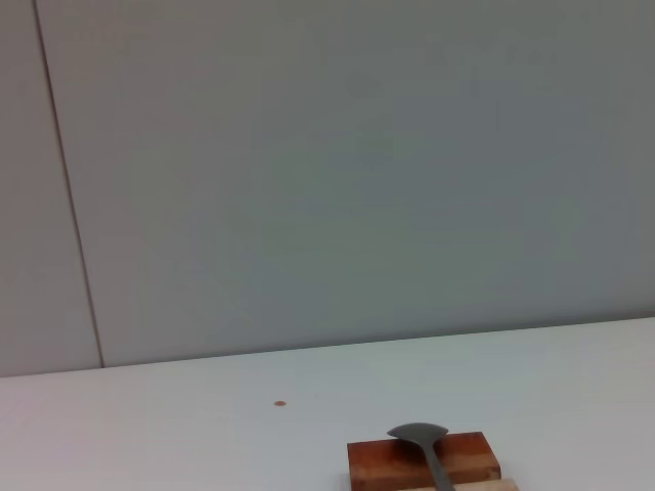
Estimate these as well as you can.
Question: how far is the point at (503, 69) from the reddish-brown block seen at (423, 461) in real life
In centimeters, please.
Answer: 27.3

